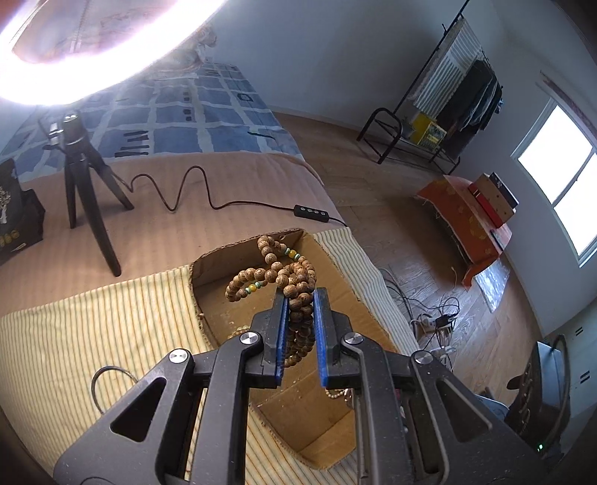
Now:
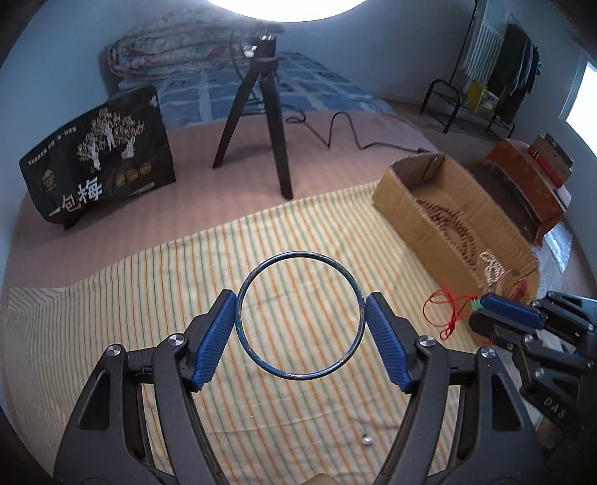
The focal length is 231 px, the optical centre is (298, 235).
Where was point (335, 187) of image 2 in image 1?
[159, 267]
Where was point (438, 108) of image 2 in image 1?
[377, 136]
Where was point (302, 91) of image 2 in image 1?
[200, 121]
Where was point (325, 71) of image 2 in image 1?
[246, 93]
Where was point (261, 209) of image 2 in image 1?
[84, 289]
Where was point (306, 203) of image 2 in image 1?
[122, 286]
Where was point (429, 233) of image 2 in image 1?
hidden
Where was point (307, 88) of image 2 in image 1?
[208, 117]
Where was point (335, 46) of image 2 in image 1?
[278, 63]
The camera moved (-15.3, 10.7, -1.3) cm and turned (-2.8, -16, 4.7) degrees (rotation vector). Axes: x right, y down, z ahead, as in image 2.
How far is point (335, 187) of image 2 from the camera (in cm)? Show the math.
In image 1: (159, 267)
Lens distortion: too large to triangulate
Depth by eye ≈ 31.9 cm
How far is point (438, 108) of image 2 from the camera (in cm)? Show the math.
In image 1: (377, 136)
Lens distortion: too large to triangulate
Depth by eye ≈ 172.5 cm
